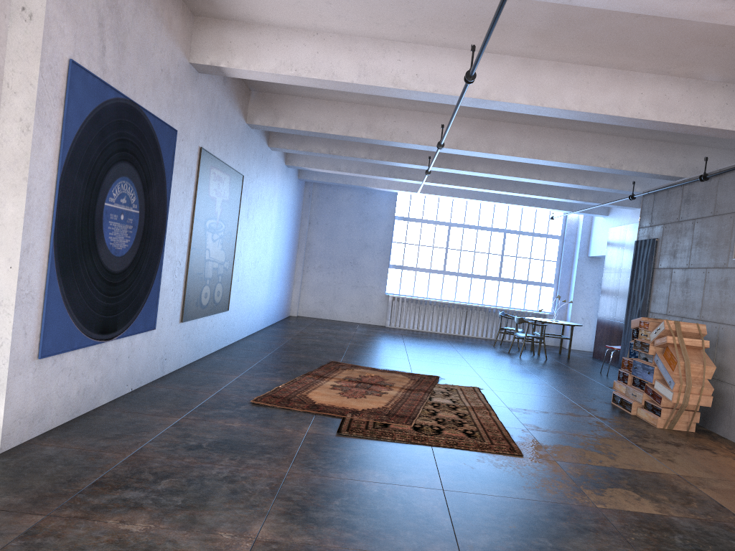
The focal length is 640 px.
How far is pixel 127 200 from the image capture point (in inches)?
223

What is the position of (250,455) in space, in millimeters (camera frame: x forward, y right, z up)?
(4752, -1073, -1240)

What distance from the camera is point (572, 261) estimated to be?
17228mm

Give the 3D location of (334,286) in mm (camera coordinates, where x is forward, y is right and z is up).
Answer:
(17156, -1632, 75)

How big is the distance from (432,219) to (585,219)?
4041mm

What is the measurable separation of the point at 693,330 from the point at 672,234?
2.34 m

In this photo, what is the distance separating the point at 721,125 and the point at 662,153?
9.54ft

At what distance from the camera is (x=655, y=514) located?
4.50 m

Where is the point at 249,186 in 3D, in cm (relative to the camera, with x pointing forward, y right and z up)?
(1039, -237, 169)

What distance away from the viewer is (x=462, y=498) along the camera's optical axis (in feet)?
14.3

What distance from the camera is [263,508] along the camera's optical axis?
149 inches

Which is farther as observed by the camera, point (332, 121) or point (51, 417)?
point (332, 121)

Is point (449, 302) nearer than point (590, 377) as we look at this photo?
No

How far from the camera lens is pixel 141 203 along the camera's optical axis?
597 cm

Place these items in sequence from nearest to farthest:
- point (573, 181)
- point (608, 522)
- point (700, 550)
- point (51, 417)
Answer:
1. point (700, 550)
2. point (608, 522)
3. point (51, 417)
4. point (573, 181)

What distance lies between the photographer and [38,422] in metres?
4.60

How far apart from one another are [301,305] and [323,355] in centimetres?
698

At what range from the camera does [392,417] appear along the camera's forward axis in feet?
21.0

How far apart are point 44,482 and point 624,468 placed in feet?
14.9

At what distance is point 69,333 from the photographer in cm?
488

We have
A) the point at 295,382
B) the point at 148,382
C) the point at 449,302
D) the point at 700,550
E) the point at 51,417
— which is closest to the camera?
the point at 700,550

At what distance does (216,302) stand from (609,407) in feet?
18.7

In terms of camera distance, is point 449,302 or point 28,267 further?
point 449,302
